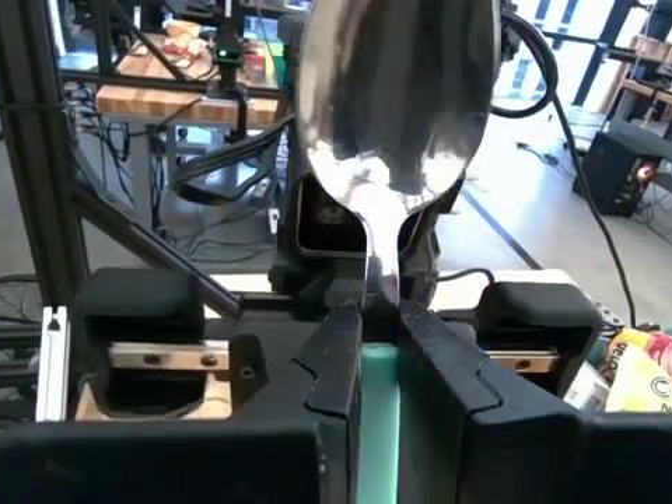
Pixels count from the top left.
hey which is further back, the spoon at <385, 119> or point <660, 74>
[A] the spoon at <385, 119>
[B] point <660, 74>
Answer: B
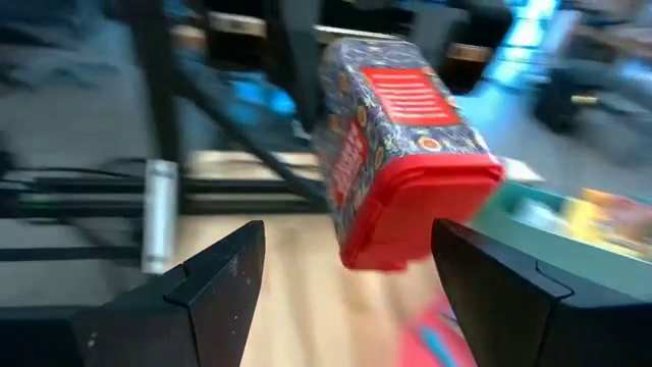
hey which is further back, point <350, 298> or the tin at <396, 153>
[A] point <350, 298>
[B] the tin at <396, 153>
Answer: A
